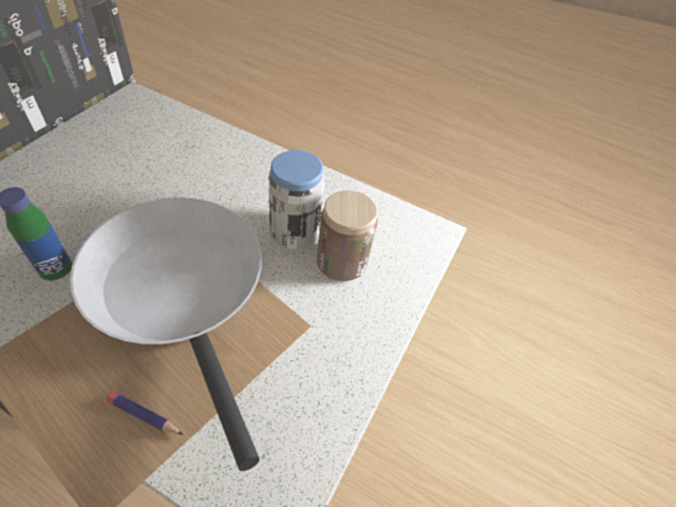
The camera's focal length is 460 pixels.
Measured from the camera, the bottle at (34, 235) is fifty-six centimetres away.
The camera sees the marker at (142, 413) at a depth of fifty-one centimetres.
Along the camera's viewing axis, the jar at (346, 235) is sixty centimetres out.
